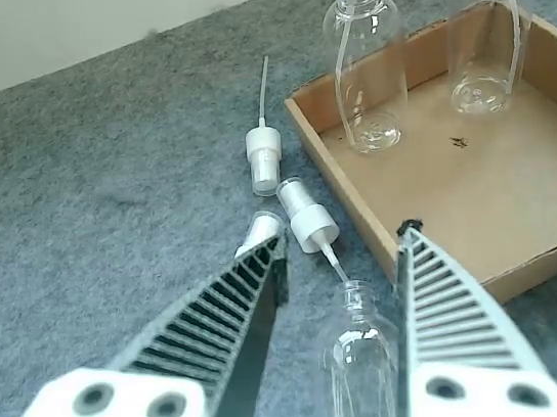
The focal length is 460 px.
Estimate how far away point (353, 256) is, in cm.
25.0
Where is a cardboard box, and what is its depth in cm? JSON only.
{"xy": [520, 202], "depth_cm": 24.6}
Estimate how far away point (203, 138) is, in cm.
33.2
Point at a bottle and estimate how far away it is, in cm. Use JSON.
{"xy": [363, 19], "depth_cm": 21.9}
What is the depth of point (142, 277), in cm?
27.2
